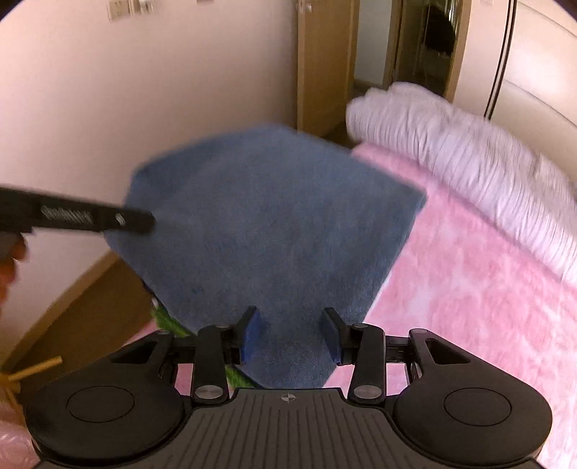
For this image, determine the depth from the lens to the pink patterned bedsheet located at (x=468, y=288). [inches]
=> Depth: 16.3 inches.
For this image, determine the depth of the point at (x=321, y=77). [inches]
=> Depth: 54.9 inches.
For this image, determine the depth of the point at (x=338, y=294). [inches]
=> Depth: 6.8 inches.
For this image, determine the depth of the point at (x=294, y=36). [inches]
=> Depth: 48.2 inches.
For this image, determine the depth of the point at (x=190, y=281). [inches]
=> Depth: 7.1 inches.
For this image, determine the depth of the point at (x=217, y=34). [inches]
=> Depth: 34.8 inches.
